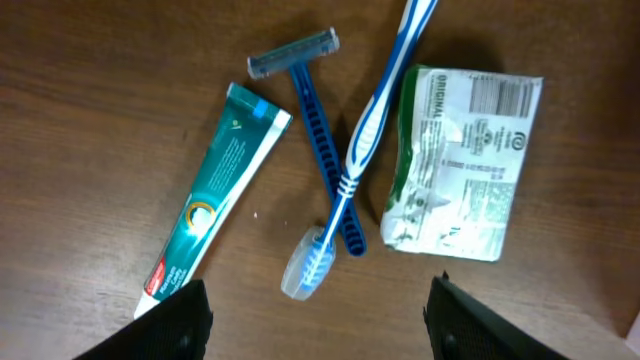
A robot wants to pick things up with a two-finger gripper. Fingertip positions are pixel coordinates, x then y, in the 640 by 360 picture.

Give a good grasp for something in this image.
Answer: [[370, 143], [529, 146]]

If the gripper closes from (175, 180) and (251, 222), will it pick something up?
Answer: Yes

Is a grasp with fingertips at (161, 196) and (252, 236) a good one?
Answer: Yes

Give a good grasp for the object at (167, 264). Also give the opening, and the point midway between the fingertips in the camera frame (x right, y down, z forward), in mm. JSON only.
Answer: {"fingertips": [[170, 200], [241, 236]], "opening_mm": 45, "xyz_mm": [-65, 21, 183]}

